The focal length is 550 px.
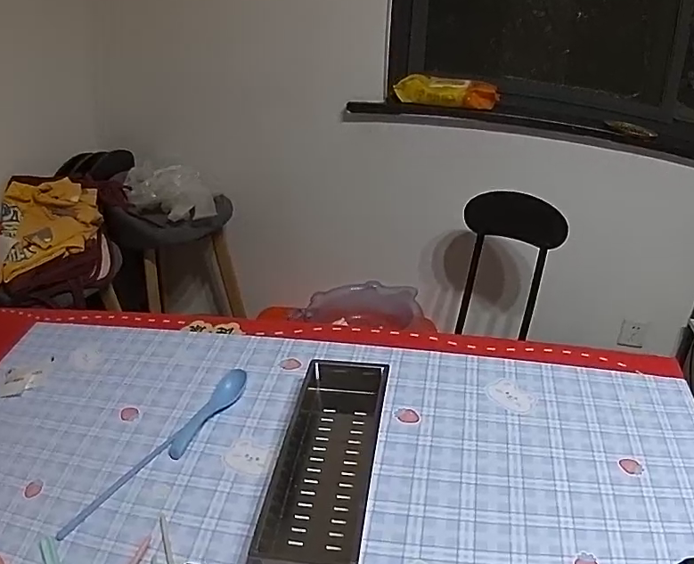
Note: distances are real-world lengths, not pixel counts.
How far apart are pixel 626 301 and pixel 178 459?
1.345 metres

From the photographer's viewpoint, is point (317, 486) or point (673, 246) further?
point (673, 246)

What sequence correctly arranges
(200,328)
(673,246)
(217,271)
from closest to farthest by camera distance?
(200,328) → (673,246) → (217,271)

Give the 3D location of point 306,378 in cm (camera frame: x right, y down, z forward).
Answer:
(-4.8, 11.2, 64.1)

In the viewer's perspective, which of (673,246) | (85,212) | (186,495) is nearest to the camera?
(186,495)

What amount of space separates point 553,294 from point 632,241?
0.278m

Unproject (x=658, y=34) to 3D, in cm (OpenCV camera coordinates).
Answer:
(77.8, -72.2, 120.2)

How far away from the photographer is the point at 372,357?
733 mm

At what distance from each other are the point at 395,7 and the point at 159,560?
4.273 feet

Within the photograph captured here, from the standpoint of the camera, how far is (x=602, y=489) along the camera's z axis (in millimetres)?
509

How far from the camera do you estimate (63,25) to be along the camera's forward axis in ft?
4.077

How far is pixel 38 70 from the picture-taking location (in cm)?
119.3

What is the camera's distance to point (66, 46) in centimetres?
127.9

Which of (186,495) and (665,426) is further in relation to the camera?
(665,426)

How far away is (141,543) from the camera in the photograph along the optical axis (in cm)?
47.7

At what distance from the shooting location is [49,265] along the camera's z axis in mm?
1023

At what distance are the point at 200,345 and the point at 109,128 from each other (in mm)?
1026

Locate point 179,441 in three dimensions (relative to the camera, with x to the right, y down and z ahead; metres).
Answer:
(-0.195, 0.171, 0.586)

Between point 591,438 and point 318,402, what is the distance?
333mm

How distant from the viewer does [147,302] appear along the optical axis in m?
1.392

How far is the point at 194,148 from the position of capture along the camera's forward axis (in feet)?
4.838

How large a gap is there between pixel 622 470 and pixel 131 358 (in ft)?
2.210

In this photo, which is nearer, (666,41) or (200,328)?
(200,328)
